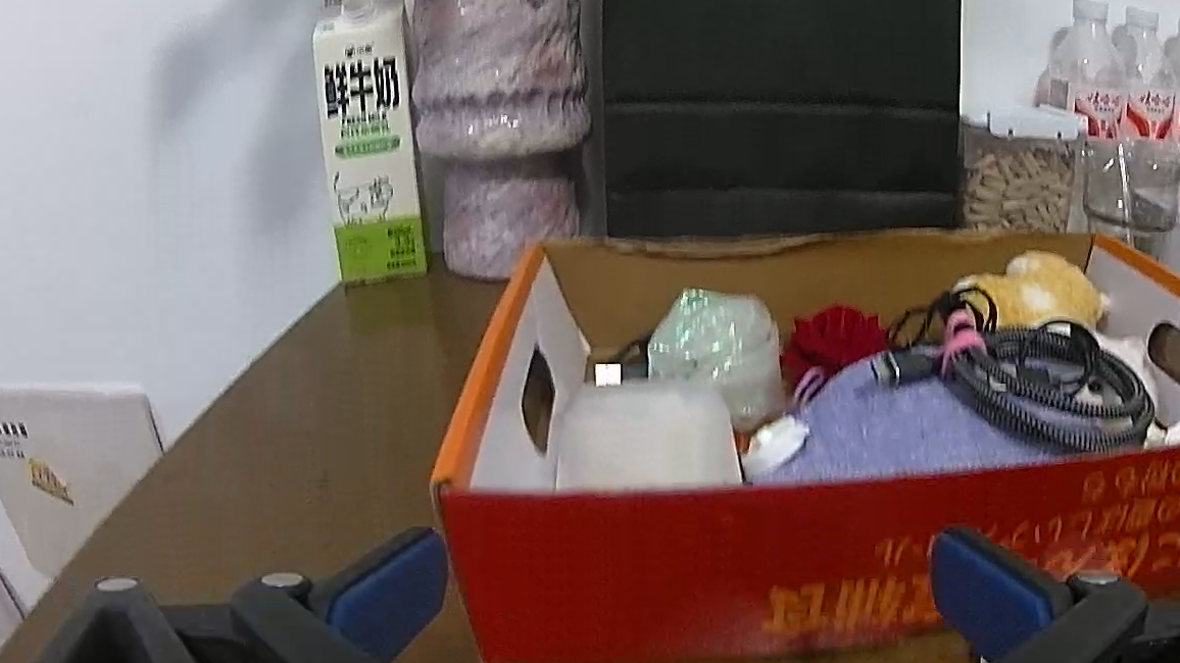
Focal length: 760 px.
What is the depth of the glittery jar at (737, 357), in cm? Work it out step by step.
Real size: about 6.1 cm
Endpoints: (666, 314), (784, 386)
Size in the image = sqrt((784 - 666)^2 + (386 - 314)^2) = 138 px
Distance from the camera = focal length * real size / size in the image = 760 * 6.1 / 138 = 33.6 cm
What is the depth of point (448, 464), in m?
0.198
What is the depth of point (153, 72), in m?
0.592
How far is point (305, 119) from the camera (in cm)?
62.1
